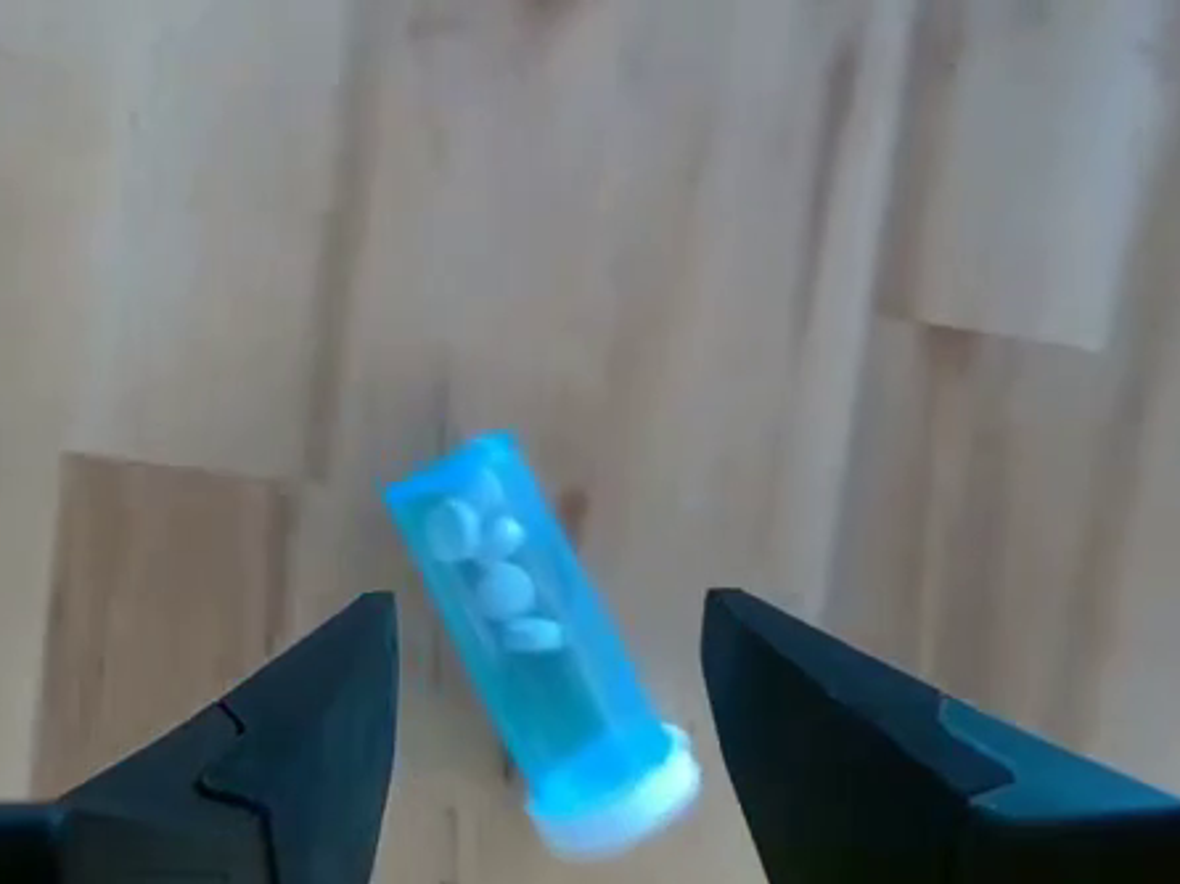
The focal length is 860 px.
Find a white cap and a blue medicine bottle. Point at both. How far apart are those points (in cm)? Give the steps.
White cap: at (599, 832), depth: about 12.7 cm
Blue medicine bottle: at (609, 768), depth: about 12.6 cm
Difference across the image: about 1.0 cm
Depth difference = 12.7 - 12.6 = 0.1 cm
Straight-line distance = sqrt(difference across the image^2 + depth difference^2) = sqrt(1.0^2 + 0.1^2) = 1.0 cm
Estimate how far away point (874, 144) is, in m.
0.144
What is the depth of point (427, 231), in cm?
14.1
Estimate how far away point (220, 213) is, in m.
0.139
